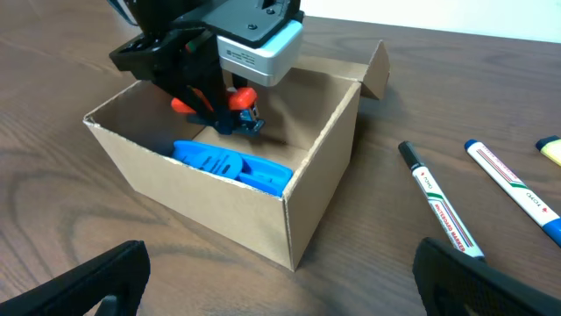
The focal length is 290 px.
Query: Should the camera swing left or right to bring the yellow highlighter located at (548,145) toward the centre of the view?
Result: right
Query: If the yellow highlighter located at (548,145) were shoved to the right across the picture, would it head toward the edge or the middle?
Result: the edge
